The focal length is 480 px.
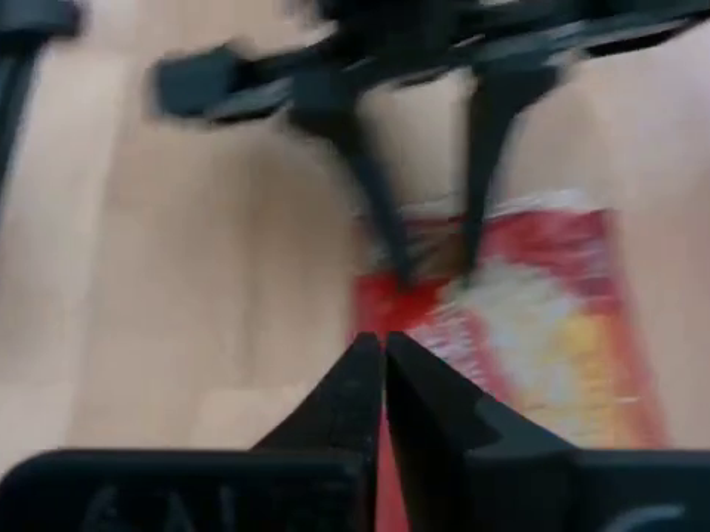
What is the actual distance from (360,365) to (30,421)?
0.148 meters

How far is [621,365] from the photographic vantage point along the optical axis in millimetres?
189

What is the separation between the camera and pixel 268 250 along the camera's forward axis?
0.199 m

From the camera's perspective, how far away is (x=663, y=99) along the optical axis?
0.246 meters

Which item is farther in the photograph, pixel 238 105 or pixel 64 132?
pixel 64 132

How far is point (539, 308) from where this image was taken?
197mm

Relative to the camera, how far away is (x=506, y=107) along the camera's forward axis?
0.158 m

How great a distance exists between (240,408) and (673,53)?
280 mm

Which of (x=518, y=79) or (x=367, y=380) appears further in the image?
(x=518, y=79)

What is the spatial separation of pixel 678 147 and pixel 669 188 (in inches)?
1.01

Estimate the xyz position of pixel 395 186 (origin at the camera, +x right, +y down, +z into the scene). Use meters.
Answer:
(0.018, -0.035, 0.215)

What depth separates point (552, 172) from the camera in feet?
0.735

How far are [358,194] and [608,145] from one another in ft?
0.440

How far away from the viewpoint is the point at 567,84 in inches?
9.70

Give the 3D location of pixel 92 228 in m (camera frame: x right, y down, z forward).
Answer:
(-0.111, -0.016, 0.198)

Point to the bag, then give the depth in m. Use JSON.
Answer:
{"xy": [537, 333], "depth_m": 0.192}

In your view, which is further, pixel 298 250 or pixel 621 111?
pixel 621 111

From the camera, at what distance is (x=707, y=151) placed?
0.235 metres
